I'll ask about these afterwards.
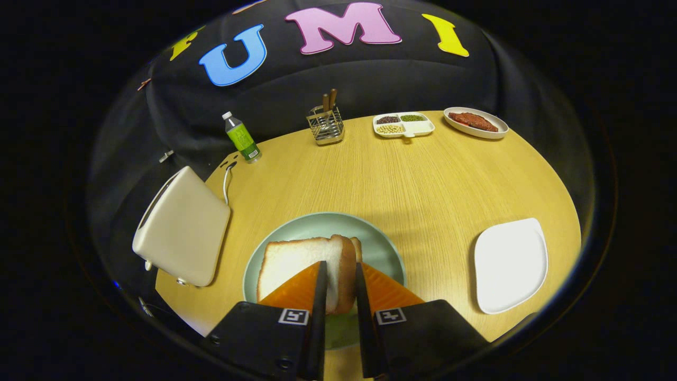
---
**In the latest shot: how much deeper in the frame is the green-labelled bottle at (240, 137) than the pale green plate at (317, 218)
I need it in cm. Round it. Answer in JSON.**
{"answer_cm": 22}

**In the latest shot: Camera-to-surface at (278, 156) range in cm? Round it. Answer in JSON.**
{"answer_cm": 46}

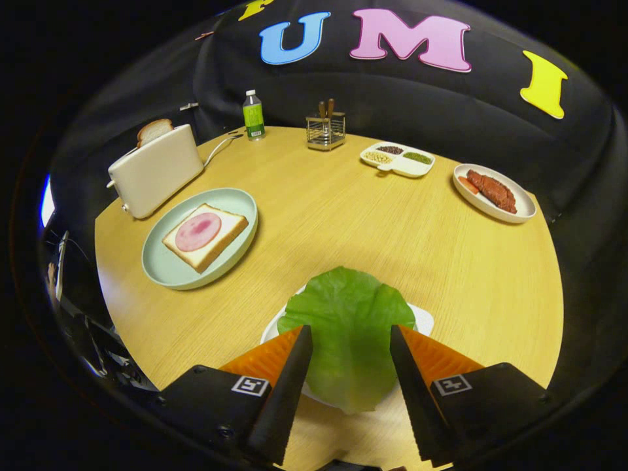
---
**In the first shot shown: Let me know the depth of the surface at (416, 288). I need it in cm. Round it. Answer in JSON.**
{"answer_cm": 15}

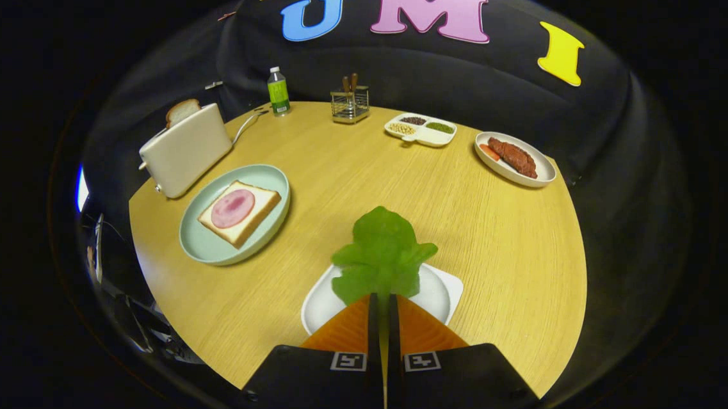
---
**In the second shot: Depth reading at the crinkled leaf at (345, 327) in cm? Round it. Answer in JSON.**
{"answer_cm": 15}

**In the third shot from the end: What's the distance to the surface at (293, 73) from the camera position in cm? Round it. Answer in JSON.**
{"answer_cm": 43}

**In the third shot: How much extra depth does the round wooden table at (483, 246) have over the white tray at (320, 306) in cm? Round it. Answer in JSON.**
{"answer_cm": 5}

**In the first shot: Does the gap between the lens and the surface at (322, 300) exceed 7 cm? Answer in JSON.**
{"answer": true}

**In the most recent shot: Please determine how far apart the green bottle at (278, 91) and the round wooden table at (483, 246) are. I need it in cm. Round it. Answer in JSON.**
{"answer_cm": 73}

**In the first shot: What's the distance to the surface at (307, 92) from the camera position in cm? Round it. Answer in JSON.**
{"answer_cm": 50}

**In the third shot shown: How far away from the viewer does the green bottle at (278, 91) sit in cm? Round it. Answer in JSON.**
{"answer_cm": 55}

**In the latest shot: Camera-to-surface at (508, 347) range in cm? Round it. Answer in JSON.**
{"answer_cm": 12}

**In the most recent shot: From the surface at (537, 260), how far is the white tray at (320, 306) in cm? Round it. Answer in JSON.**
{"answer_cm": 27}

